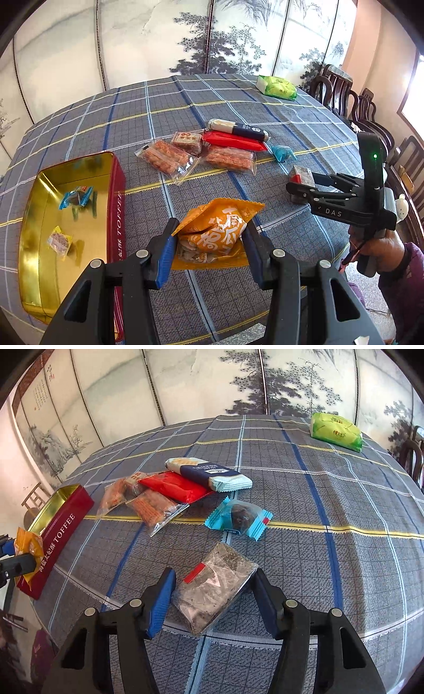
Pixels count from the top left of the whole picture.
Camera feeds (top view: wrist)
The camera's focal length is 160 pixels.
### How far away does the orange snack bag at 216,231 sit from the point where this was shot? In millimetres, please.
The camera is 95 mm from the orange snack bag at 216,231.

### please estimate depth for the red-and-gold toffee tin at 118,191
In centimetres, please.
Approximately 18.8 cm.

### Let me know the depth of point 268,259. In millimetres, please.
The depth is 72 mm.

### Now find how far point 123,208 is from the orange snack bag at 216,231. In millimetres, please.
I'd say 159 mm.

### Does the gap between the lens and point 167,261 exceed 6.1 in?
No

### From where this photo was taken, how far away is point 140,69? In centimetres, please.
The camera is 56.7 cm from point 140,69.

